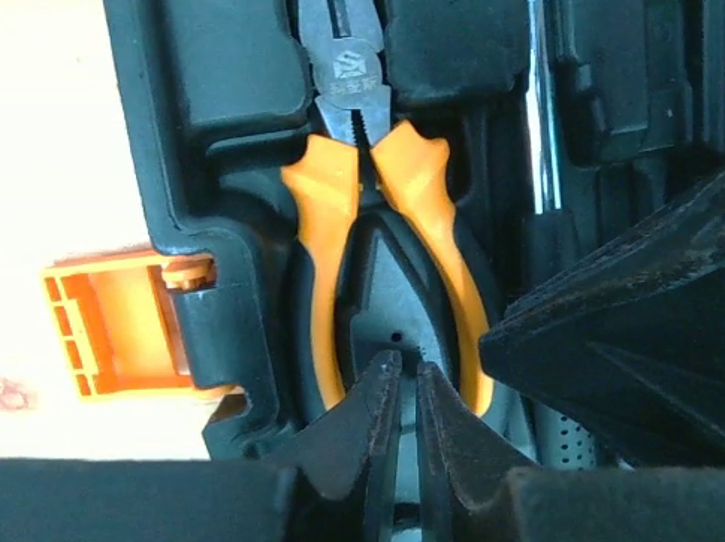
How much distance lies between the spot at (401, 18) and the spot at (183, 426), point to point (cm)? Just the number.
12.2
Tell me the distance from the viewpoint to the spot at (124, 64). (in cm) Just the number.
12.1
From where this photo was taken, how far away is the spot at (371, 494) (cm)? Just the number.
7.7
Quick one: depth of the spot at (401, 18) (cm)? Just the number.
12.9
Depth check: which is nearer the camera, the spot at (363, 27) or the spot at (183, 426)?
spot at (363, 27)
